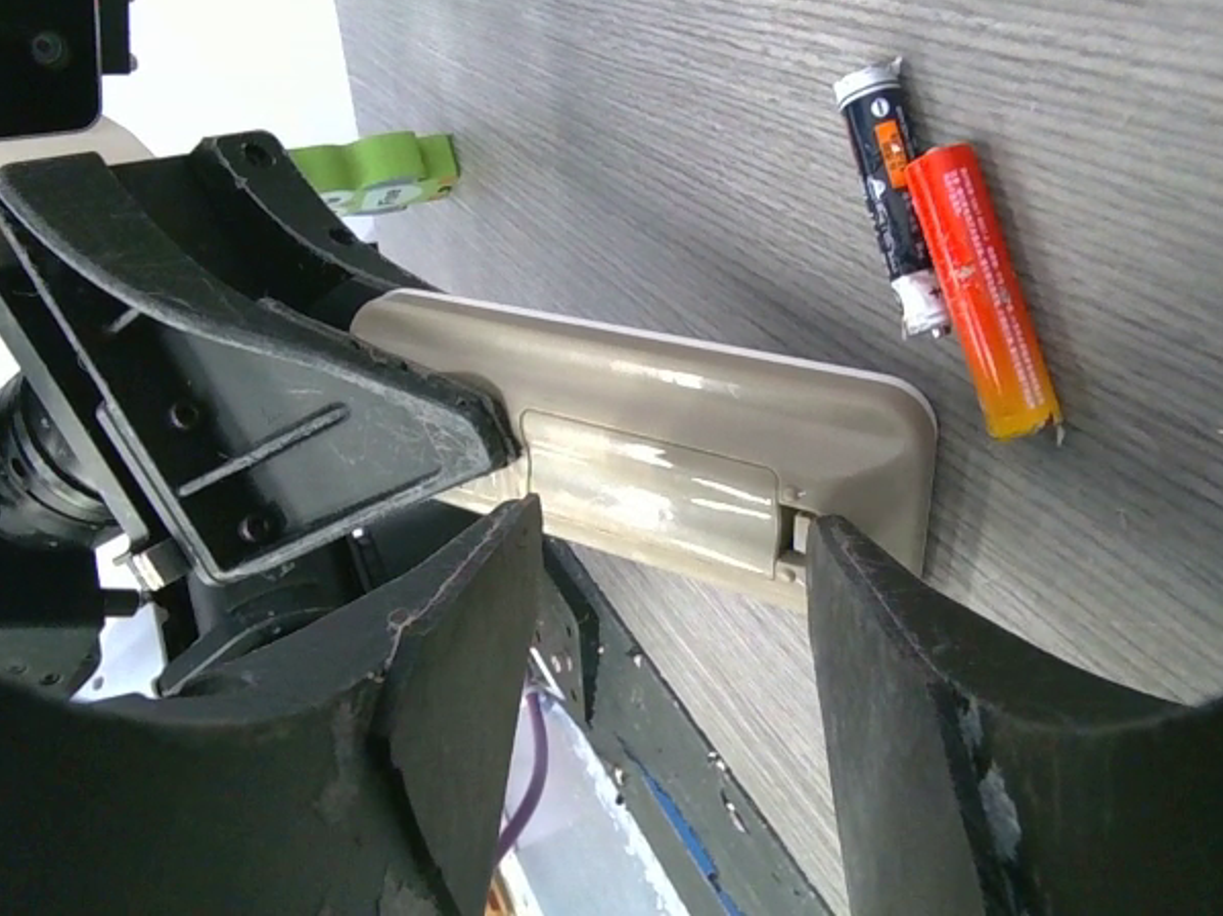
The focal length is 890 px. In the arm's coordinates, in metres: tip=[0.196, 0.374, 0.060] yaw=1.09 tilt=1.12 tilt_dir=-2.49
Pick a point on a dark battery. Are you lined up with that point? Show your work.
Dark battery: pixel (866, 93)
Spot straight below the gripper: (739, 507)
Gap right in the image ≈ -0.002 m
Gap up in the image ≈ 0.067 m
Image right, in the arm's axes = (cos(yaw), sin(yaw)) = (cos(1.09), sin(1.09)) = (0.462, 0.887)
Image up, in the arm's axes = (-sin(yaw), cos(yaw)) = (-0.887, 0.462)
Move = gap right × image right + gap up × image up = -0.002 × (0.462, 0.887) + 0.067 × (-0.887, 0.462) = (-0.060, 0.029) m
New position = tip + move = (0.196, 0.374) + (-0.060, 0.029) = (0.136, 0.403) m
Length of the move = √((-0.060)² + 0.029²) = 0.067 m
Lined up (within 0.02 m)? 0.067 ≥ 0.02, so no
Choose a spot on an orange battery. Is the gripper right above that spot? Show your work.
Orange battery: pixel (952, 191)
Spot straight below the gripper: (739, 507)
Gap right in the image ≈ 0.017 m
Gap up in the image ≈ 0.056 m
Image right, in the arm's axes = (cos(yaw), sin(yaw)) = (cos(1.09), sin(1.09)) = (0.462, 0.887)
Image up, in the arm's axes = (-sin(yaw), cos(yaw)) = (-0.887, 0.462)
Move = gap right × image right + gap up × image up = 0.017 × (0.462, 0.887) + 0.056 × (-0.887, 0.462) = (-0.042, 0.041) m
New position = tip + move = (0.196, 0.374) + (-0.042, 0.041) = (0.154, 0.415) m
Length of the move = √((-0.042)² + 0.041²) = 0.059 m
Lined up (within 0.02 m)? 0.059 ≥ 0.02, so no
